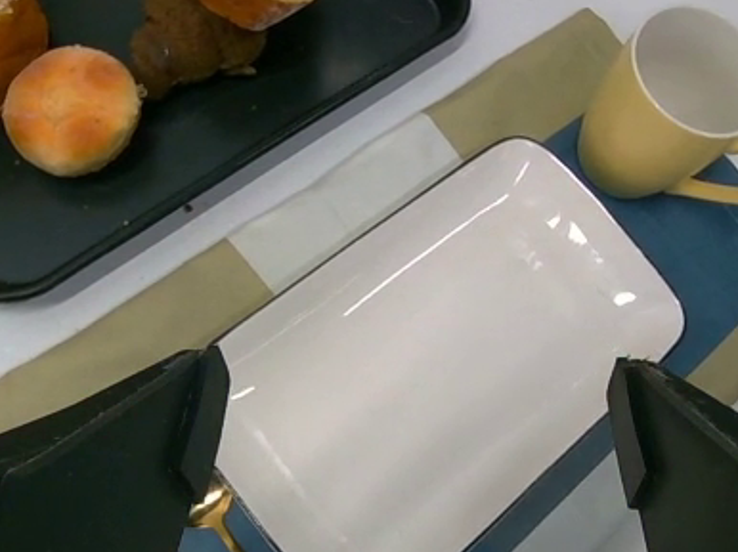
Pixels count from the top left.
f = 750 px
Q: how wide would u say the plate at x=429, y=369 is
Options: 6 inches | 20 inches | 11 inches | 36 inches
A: 6 inches
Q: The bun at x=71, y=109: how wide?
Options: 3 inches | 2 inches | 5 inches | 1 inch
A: 3 inches
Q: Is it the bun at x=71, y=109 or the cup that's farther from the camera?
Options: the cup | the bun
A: the cup
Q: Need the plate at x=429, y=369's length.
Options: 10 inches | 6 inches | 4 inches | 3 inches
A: 10 inches
